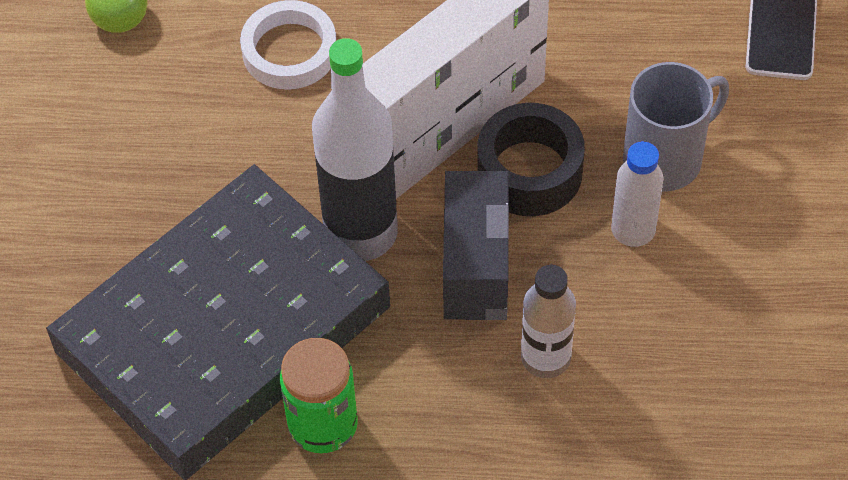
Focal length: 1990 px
Work out how far the bottle at <637, 196> is from the camera's viewpoint. Give it in metres. Just the number.
Answer: 1.96
the depth at the point at <632, 203>, in metres? Just the number.
Answer: 1.97
Is the point at <479, 210> more distant from the camera than 0.9 m? (Y/N)
Answer: Y
distance from the point at <286, 389> to the bottle at <637, 196>, in metres? Just the number.
Answer: 0.40
Q: distance between the point at <632, 203> and the point at <845, 169>, in metres? Just the number.
Answer: 0.26
Find the distance between the point at <731, 252> and the camera. Give it in metres. Just the number.
Answer: 2.03
Can you estimate how far the point at <46, 413> is from the point at <731, 252>, in metres? Just the number.
Answer: 0.70
Between the point at <479, 210> and the point at <710, 281>, how far is it, in metres? Just the number.
Answer: 0.25
